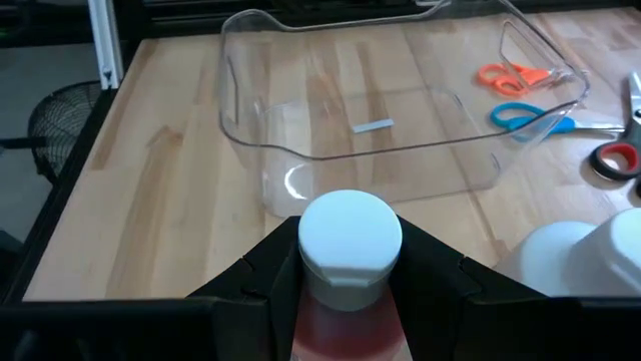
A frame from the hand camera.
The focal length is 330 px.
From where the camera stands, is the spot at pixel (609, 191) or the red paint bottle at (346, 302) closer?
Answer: The red paint bottle at (346, 302)
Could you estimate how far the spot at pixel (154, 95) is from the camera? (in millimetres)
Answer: About 390 mm
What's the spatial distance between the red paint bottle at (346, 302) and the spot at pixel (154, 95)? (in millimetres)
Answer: About 387 mm
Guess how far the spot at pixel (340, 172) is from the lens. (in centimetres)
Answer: About 23.4 cm
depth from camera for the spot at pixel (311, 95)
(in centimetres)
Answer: About 38.1 cm
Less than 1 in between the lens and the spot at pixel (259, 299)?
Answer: No
